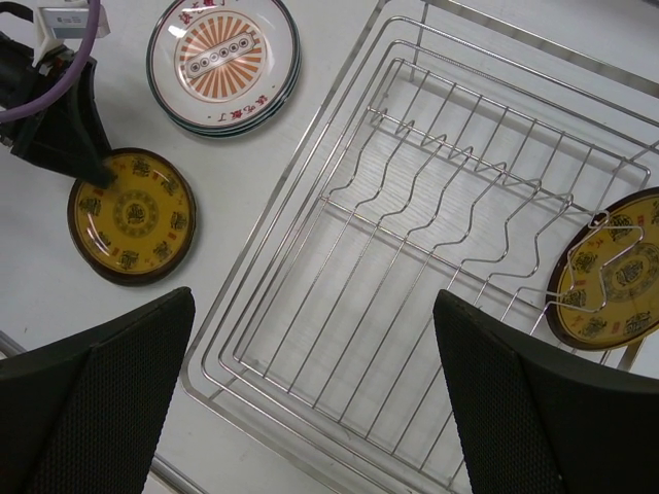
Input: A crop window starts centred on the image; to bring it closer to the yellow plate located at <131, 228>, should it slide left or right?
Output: Left
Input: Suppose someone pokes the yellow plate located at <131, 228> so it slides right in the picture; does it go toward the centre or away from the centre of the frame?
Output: Toward the centre
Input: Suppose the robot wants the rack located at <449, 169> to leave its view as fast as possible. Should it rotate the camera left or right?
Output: Left
